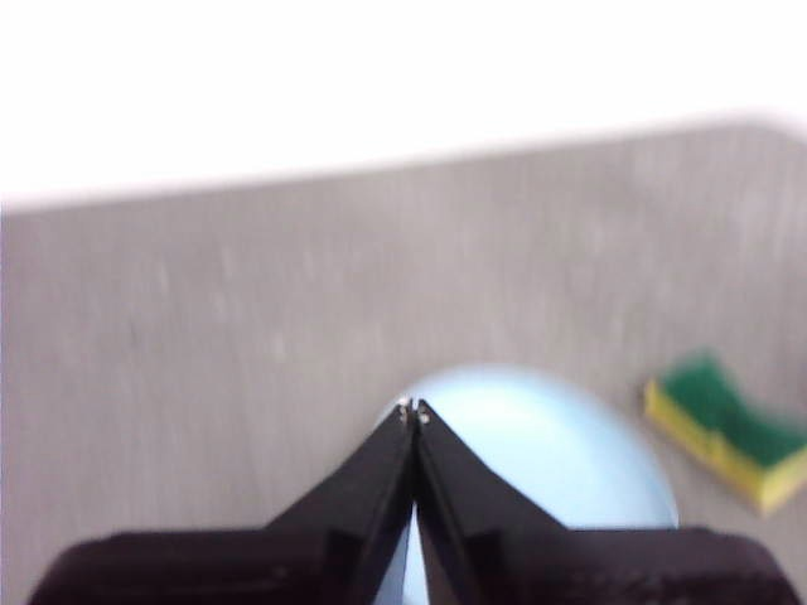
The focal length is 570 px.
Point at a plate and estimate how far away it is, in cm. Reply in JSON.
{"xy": [544, 449], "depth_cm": 40.8}
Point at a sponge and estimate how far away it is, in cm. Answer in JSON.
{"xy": [733, 427], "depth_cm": 40.6}
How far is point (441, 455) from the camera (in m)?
0.10
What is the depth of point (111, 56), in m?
0.61
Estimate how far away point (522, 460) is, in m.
0.40
